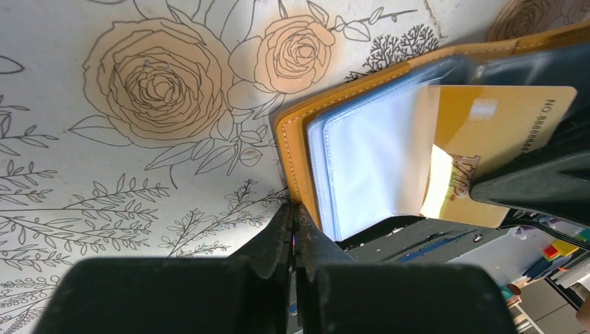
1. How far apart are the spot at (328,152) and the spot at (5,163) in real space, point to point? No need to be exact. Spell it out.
Ten centimetres
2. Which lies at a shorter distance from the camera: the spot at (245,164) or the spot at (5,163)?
The spot at (5,163)
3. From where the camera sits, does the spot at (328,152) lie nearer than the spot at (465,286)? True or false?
False
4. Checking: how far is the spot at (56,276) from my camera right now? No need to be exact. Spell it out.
Twelve centimetres
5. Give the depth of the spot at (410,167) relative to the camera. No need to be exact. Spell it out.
Fifteen centimetres
